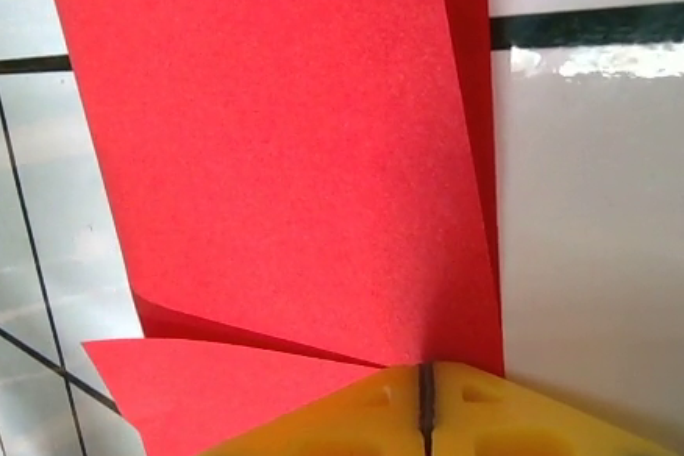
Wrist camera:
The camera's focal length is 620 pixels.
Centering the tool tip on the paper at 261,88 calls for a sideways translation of 1.1 inches to the left.
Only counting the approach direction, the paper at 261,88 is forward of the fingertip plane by 1.0 inches.
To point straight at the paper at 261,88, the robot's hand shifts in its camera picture up.
